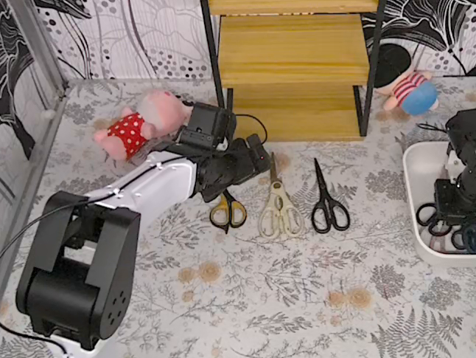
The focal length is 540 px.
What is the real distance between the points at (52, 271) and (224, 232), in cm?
48.7
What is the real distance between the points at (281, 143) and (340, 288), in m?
0.336
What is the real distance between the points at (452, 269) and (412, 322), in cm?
12.3
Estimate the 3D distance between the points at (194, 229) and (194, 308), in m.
0.150
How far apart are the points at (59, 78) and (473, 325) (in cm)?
100.3
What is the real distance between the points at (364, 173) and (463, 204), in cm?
24.9
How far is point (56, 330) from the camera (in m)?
0.547
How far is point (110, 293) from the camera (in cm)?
51.9
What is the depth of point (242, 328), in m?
0.885
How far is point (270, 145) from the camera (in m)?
1.122
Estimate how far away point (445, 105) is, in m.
1.191
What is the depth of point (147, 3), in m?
1.116
